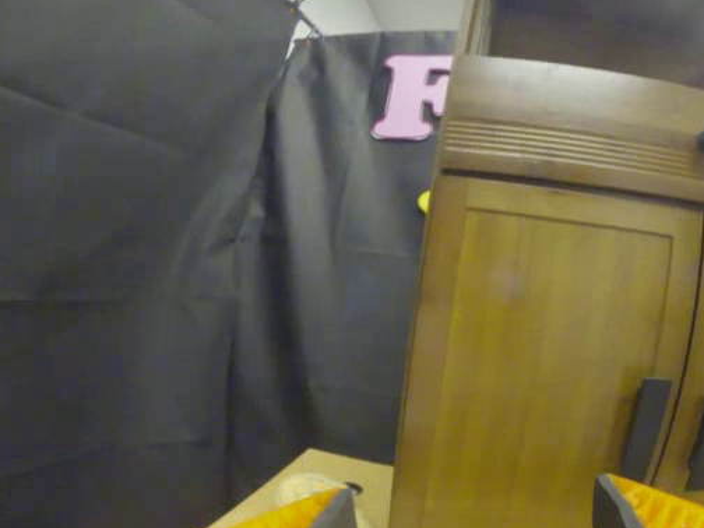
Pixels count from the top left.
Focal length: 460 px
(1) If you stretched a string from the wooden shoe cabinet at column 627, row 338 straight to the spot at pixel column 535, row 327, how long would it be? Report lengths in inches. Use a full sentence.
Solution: The distance from the wooden shoe cabinet at column 627, row 338 to the spot at pixel column 535, row 327 is 2.7 in.
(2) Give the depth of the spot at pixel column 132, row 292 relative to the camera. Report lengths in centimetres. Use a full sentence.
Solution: Measured from the camera, the spot at pixel column 132, row 292 is 77.0 cm away.
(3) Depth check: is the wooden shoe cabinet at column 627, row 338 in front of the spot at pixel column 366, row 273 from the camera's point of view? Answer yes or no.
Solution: yes
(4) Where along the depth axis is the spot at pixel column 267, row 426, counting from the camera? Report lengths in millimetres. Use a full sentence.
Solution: The distance between the lens and the spot at pixel column 267, row 426 is 916 mm.
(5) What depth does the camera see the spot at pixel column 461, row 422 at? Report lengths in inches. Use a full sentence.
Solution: Measured from the camera, the spot at pixel column 461, row 422 is 11.3 in away.
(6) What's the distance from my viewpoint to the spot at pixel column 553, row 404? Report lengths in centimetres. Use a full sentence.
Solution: From where the picture was taken, the spot at pixel column 553, row 404 is about 27.3 cm away.
